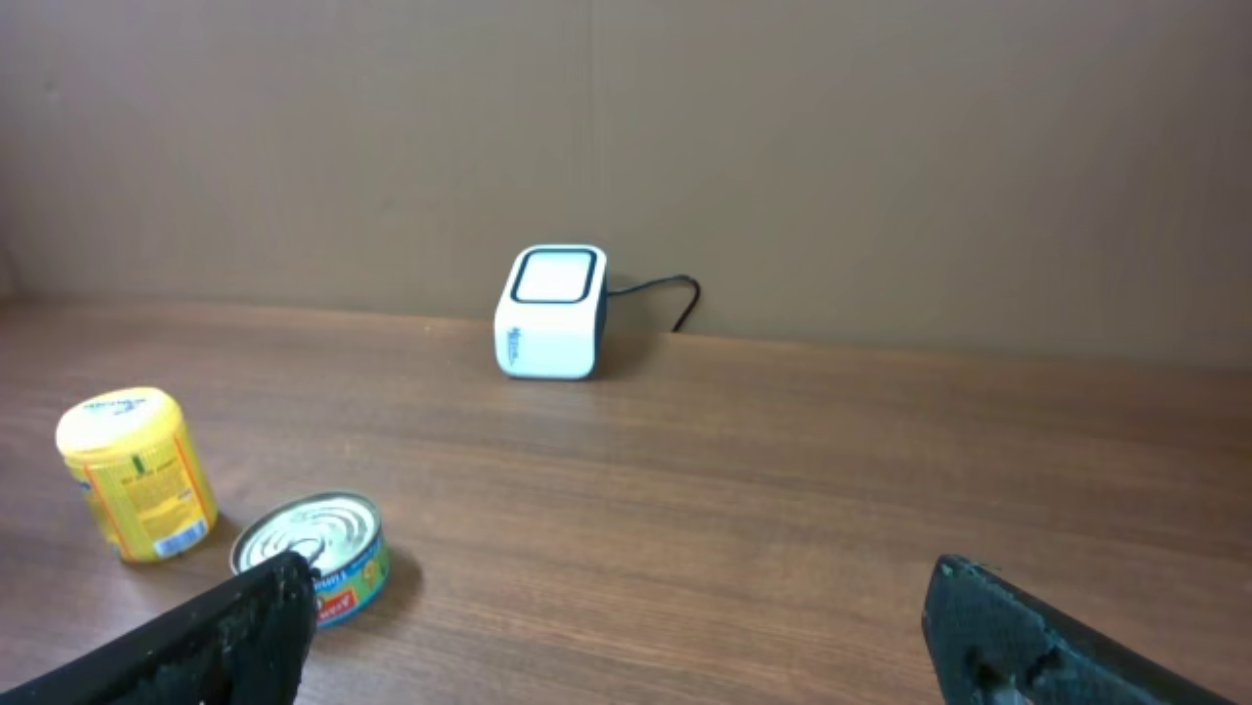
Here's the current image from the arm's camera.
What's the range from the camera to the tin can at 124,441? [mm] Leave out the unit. 335
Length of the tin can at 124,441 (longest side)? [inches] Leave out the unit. 3.9
